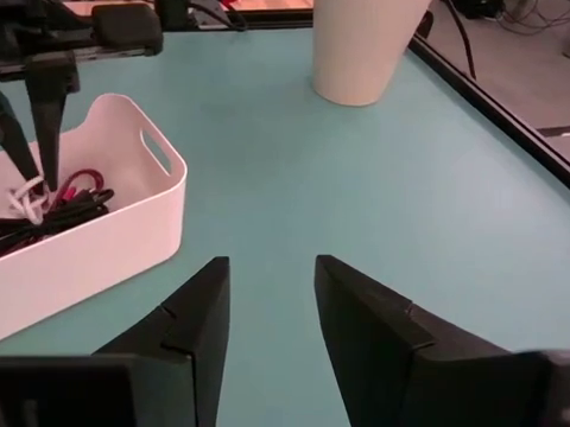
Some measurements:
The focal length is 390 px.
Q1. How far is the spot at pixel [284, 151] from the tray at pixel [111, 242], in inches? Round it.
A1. About 9 inches apart.

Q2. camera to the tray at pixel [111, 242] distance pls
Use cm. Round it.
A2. It's about 24 centimeters away.

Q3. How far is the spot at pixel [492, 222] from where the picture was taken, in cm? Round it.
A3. Approximately 39 centimeters.

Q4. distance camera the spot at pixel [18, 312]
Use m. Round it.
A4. Maybe 0.23 meters.

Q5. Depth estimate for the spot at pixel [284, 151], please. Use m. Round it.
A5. Roughly 0.42 meters.

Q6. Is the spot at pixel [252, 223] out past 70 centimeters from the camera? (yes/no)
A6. No

